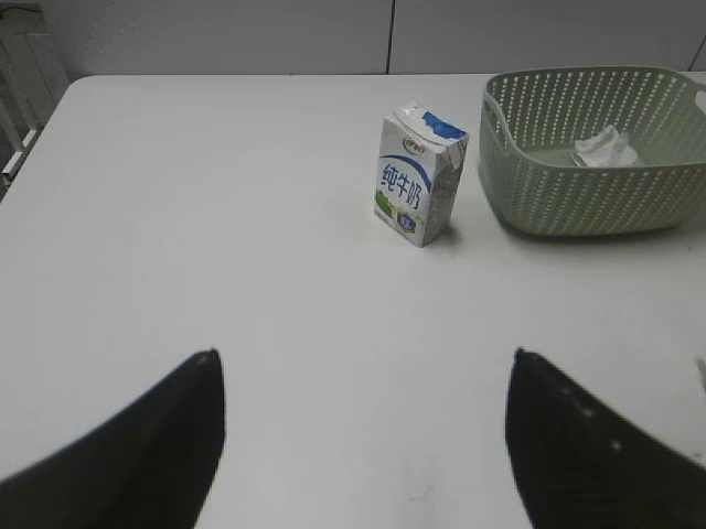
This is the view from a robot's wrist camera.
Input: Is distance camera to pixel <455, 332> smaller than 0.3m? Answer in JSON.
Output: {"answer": false}
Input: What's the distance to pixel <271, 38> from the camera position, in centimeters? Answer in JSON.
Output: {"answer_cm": 66.4}
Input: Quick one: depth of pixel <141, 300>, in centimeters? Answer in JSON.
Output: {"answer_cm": 43.1}
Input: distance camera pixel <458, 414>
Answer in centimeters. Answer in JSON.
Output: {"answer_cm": 37.3}
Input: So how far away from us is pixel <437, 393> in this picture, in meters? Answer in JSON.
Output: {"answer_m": 0.384}
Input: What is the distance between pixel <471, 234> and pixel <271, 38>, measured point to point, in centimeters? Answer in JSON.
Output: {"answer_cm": 36.0}
